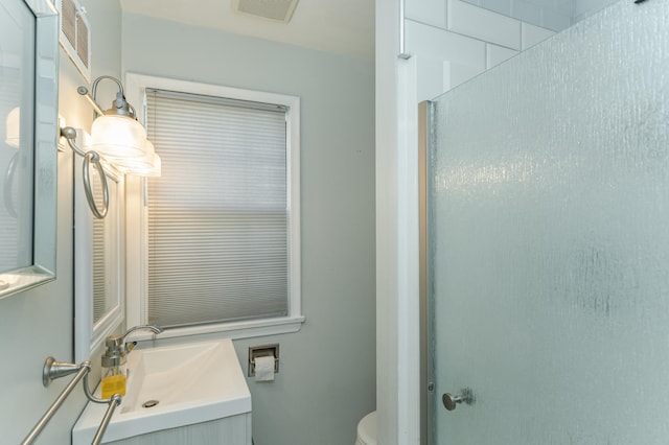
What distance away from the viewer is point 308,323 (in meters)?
1.84

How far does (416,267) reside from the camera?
1.05m

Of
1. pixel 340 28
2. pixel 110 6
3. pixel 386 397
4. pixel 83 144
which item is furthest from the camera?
pixel 340 28

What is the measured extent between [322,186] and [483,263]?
1161 millimetres

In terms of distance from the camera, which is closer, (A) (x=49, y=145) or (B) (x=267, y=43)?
(A) (x=49, y=145)

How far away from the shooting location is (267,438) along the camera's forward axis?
1723mm

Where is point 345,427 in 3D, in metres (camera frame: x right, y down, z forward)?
(0.06, 1.17, 1.90)

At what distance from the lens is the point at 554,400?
69 cm

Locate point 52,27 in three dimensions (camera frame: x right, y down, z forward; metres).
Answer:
(-0.51, -0.35, 0.61)

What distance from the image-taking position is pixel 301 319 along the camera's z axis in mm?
1797

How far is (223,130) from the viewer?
1.71 meters

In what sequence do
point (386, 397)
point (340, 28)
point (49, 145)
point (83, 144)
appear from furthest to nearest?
point (340, 28) > point (386, 397) > point (83, 144) > point (49, 145)

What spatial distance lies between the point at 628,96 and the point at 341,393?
185cm

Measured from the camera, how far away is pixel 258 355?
173 centimetres

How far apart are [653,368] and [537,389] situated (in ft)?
0.79

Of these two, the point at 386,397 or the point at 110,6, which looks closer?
the point at 386,397

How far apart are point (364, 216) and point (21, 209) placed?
1597mm

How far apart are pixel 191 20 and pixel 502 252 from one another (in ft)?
5.56

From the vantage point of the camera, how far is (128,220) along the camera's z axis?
1498 millimetres

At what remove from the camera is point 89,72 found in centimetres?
103

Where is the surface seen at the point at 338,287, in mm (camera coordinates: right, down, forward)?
(21, 375, 1909)

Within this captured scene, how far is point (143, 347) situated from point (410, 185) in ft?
4.62

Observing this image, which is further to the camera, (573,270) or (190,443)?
(190,443)
